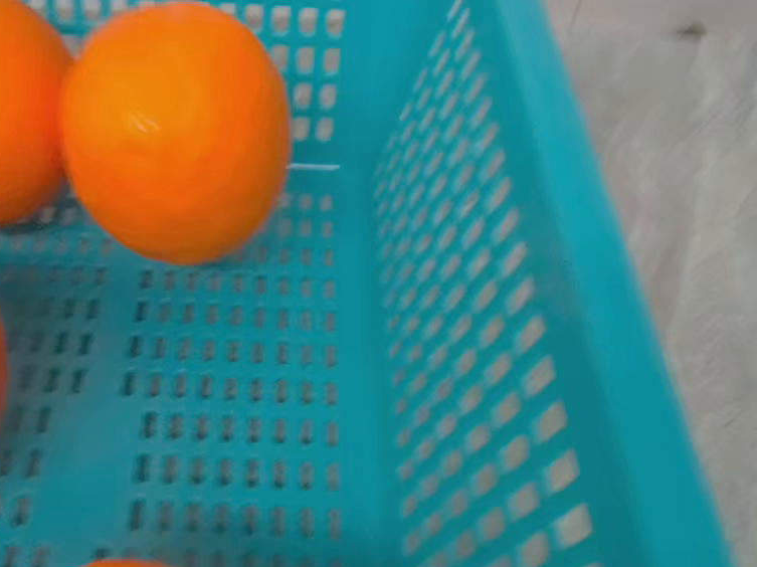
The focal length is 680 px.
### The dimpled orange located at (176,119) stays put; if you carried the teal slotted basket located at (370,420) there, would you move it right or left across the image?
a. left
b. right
a

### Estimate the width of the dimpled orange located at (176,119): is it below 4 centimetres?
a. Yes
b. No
b

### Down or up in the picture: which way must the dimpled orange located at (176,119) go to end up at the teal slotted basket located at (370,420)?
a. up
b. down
b

